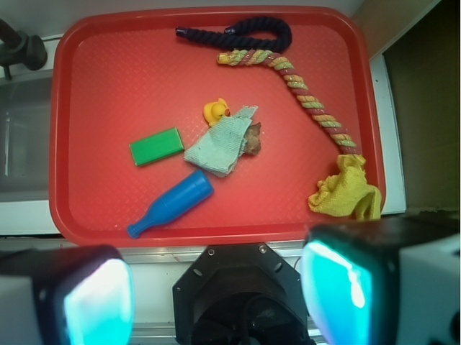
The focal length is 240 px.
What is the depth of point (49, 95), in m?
0.305
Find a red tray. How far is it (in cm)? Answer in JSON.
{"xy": [94, 65], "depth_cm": 30.4}
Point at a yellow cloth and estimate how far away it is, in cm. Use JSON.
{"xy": [346, 190], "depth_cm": 23.8}
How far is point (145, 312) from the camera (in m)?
0.283
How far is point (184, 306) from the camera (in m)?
0.266
